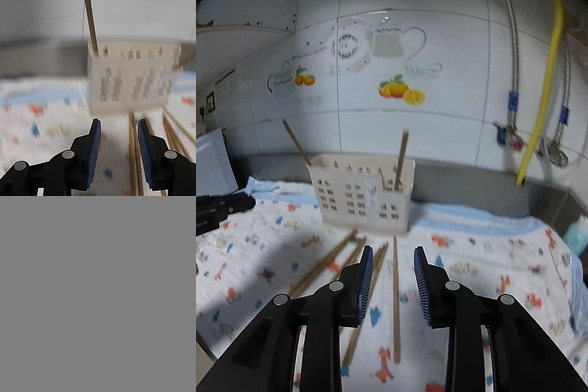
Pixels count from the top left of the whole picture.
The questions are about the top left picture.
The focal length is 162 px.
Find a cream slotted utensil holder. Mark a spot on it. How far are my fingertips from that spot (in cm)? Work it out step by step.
Where the fingertips would meet: pixel (118, 125), depth ≈ 13.1 cm
Cream slotted utensil holder: pixel (131, 81), depth ≈ 28.7 cm
Ahead = object depth − fingertip depth = 28.7 − 13.1 = 15.6 cm
Right of the fingertips ≈ 2.3 cm
Down from the fingertips ≈ -3.7 cm
Straight-line distance = √(ahead² + right² + down²) = √(15.6² + 2.3² + (-3.7)²) = 16.2 cm
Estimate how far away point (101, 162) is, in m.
0.25
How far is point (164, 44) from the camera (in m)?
0.34
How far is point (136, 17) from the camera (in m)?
0.38
